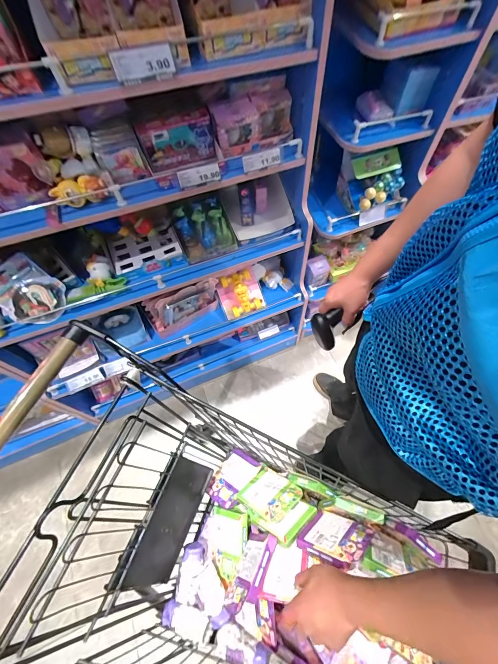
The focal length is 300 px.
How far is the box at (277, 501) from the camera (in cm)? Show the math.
Opposite edges: (249, 483), (303, 527)
Real size ≈ 14.9 cm
Size in the image = sqrt((303 - 249)^2 + (527 - 483)^2) = 70 px
Depth = focal length * real size / size in the image = 300 * 14.9 / 70 = 63.9 cm
